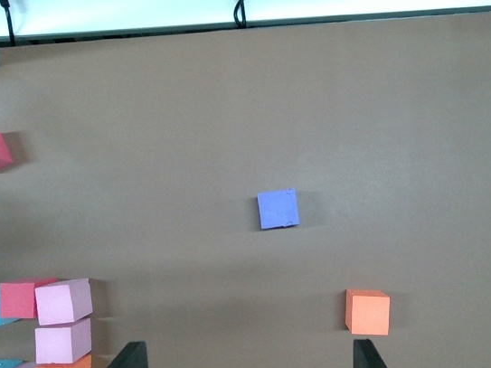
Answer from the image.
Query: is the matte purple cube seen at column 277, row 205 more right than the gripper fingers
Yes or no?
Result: yes
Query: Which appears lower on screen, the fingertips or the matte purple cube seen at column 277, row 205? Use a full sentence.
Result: The fingertips are lower in the shot.
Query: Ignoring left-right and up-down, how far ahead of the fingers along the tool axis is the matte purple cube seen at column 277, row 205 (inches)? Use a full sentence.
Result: Along the tool axis, the matte purple cube seen at column 277, row 205 sits beyond the tool tip by 16.1 in.
